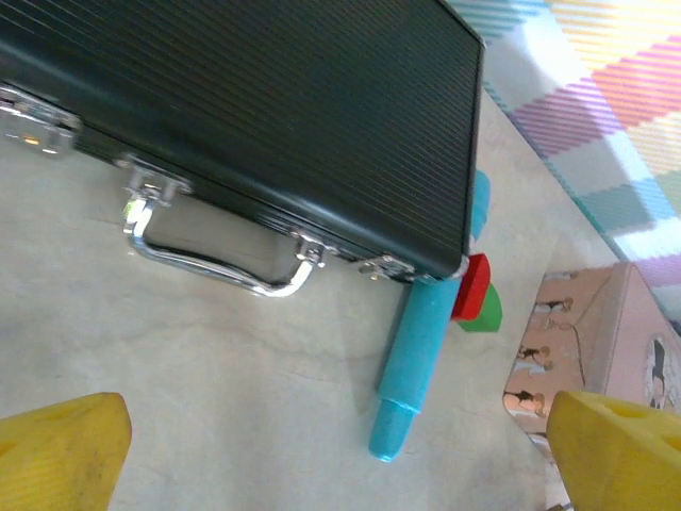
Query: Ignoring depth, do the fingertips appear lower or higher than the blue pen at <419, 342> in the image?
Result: Lower.
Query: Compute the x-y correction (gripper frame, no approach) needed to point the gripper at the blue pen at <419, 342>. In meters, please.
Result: Right 0.059 meters and down 0.110 meters.
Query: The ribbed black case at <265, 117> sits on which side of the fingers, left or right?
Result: Left.
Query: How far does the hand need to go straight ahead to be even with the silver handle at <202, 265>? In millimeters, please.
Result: Approximately 135 millimeters.
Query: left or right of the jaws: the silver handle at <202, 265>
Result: Left.
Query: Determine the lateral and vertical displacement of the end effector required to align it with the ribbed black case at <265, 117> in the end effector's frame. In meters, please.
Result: Left 0.034 meters and up 0.045 meters.
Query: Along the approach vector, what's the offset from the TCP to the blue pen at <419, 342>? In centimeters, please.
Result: Approximately 16.9 centimeters.
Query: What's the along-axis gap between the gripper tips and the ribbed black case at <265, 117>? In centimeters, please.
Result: Approximately 14.1 centimeters.
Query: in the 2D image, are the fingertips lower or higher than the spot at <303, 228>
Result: Lower.
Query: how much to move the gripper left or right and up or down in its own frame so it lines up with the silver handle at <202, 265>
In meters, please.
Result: Left 0.072 meters and down 0.032 meters.
